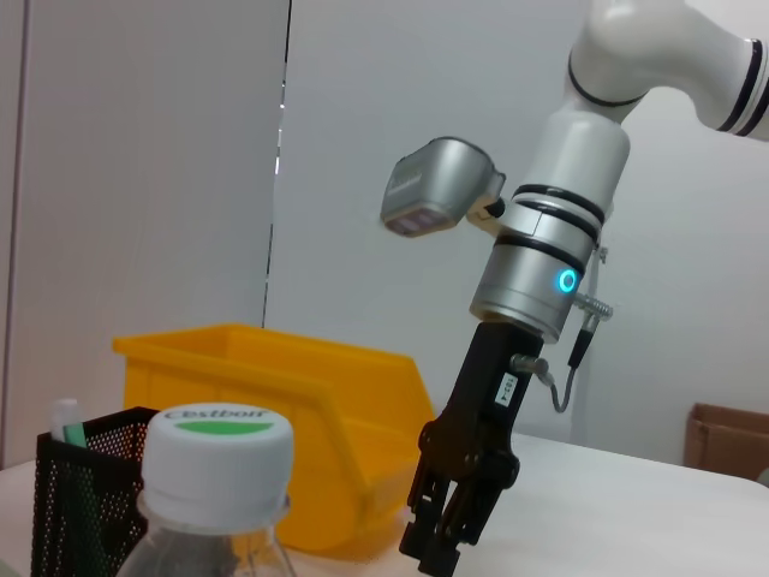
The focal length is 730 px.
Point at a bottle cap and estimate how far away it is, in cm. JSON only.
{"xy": [218, 462], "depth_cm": 14.7}
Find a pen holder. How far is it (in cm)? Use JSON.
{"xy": [89, 523], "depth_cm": 33.7}
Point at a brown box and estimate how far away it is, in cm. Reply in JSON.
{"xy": [727, 439], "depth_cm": 210.0}
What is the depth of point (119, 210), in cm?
66.9
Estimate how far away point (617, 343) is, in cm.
226.8
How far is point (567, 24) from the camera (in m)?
0.821
